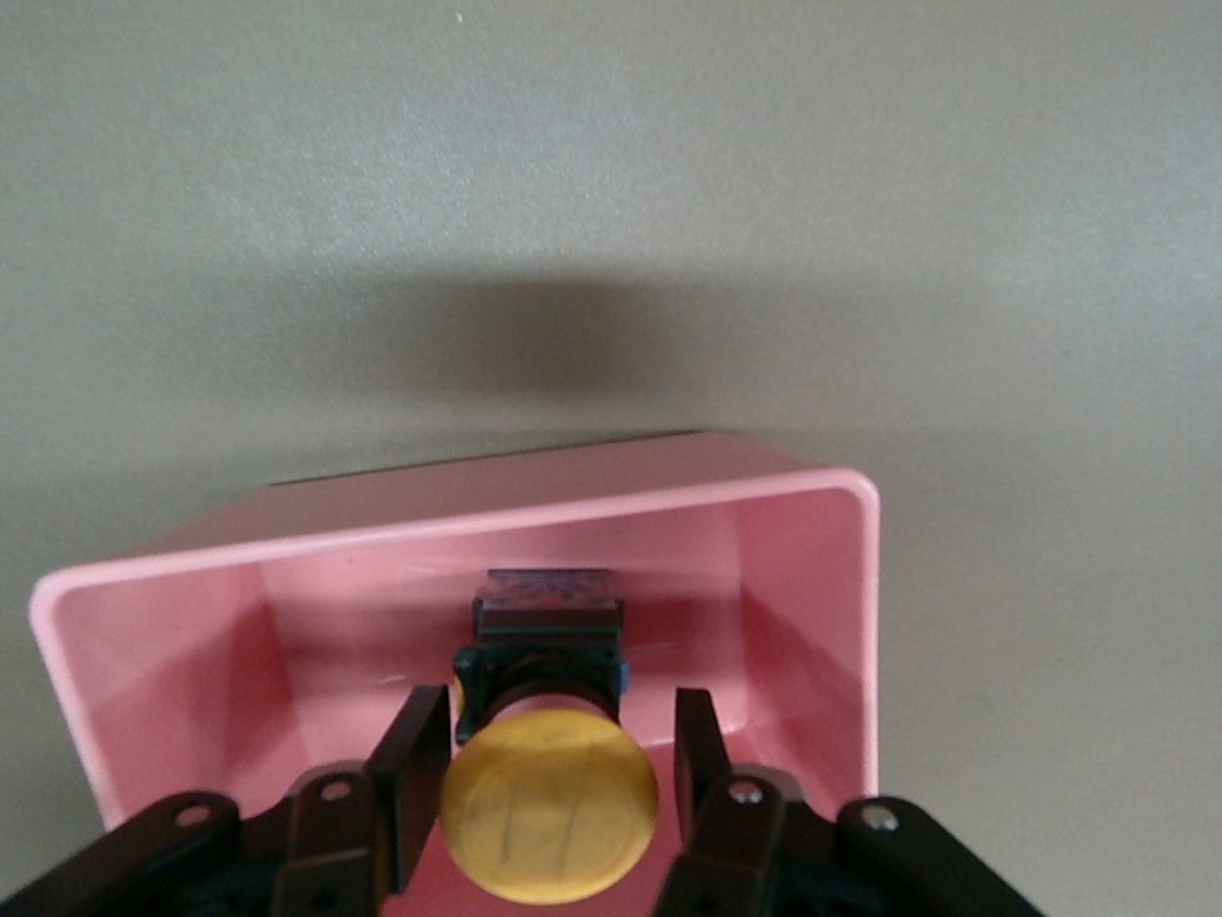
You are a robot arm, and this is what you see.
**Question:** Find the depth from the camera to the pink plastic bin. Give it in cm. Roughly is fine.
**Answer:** Approximately 19 cm

